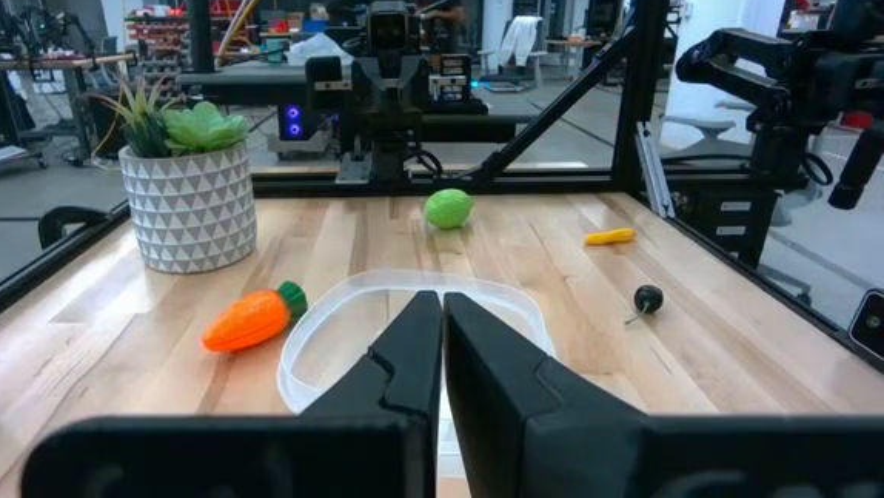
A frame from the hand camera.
**Question:** If someone denied that the orange carrot at (262,313) is farther from the camera than the small green lime-like fruit at (450,204), would they be right or wrong?
**Answer:** right

**Question:** If your gaze crosses the photo side to side and lands on the small green lime-like fruit at (450,204) later than the orange carrot at (262,313), which edge is it heading toward, left or right?
**Answer:** right

**Question:** In a mirrored, selfie-style preview of this shot, which way from the small green lime-like fruit at (450,204) is the orange carrot at (262,313): left or right?
**Answer:** right

